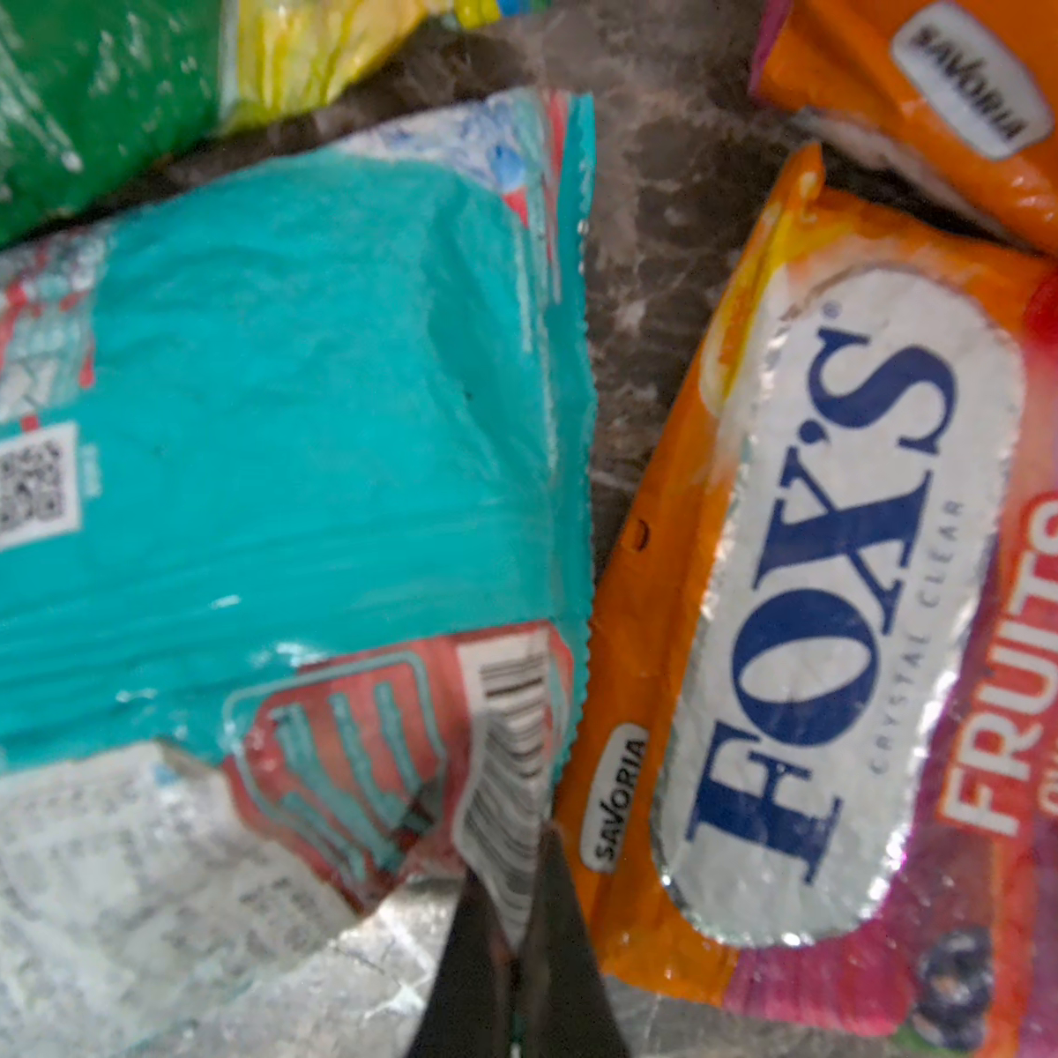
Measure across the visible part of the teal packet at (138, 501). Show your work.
Real size ≈ 9.6 cm
Edge pixels: (59, 235), (278, 970)
Size in pixels = √((278 − 59)² + (970 − 235)²) = 767 px
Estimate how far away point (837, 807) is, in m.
0.085
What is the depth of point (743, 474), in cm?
8.9
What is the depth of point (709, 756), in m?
0.088
